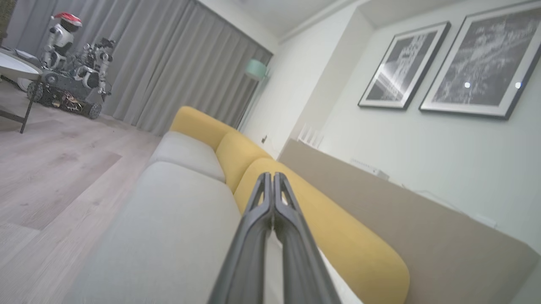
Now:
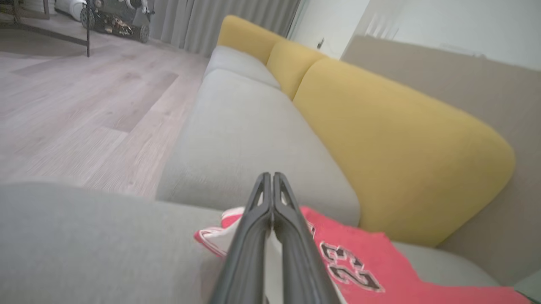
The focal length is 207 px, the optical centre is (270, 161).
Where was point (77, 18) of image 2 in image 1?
[24, 89]
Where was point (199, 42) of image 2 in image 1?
[153, 122]
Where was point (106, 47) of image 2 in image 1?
[47, 123]
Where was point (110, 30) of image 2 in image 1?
[57, 105]
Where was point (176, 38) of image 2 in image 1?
[129, 116]
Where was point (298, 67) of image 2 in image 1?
[241, 162]
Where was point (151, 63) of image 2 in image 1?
[94, 143]
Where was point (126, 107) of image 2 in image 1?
[47, 197]
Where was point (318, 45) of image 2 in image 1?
[262, 140]
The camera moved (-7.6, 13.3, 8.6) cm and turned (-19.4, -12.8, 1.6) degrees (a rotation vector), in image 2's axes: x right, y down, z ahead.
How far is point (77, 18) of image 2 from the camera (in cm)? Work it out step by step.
Match in image 1: (24, 89)
Lens distortion: too large to triangulate
Depth ≈ 209.6 cm
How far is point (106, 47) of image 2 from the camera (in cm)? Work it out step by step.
Match in image 1: (47, 123)
Lens distortion: too large to triangulate
Depth ≈ 181.9 cm
